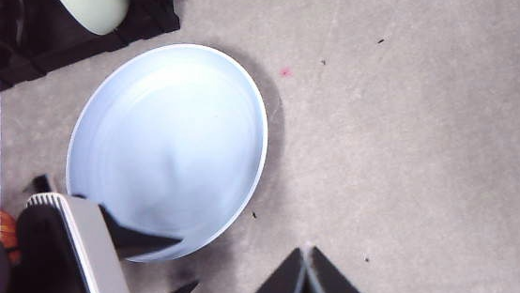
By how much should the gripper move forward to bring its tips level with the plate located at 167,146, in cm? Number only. 26.7
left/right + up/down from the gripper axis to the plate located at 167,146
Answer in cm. 13.1 left and 4.6 down
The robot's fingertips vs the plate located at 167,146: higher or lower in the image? lower
